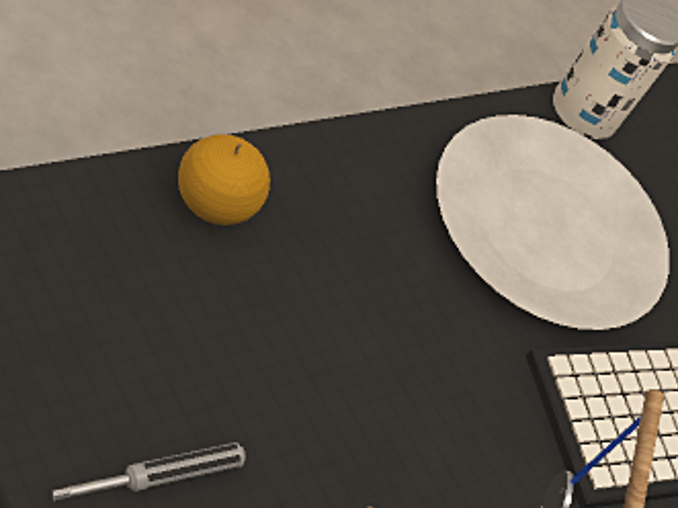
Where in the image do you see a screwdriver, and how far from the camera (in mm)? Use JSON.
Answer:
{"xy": [166, 470], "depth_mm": 795}

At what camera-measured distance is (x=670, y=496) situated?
0.933 metres

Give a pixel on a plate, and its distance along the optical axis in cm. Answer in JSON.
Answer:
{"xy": [554, 222], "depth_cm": 105.9}

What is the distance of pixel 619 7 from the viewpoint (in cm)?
106.1

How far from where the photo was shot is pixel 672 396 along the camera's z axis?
974 mm

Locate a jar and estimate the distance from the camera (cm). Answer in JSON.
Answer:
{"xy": [619, 64], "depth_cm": 106.8}

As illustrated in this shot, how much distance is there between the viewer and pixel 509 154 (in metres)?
1.080

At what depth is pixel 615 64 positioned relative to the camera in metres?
1.070

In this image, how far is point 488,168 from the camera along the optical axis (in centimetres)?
106.3

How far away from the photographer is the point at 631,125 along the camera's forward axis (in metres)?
1.174
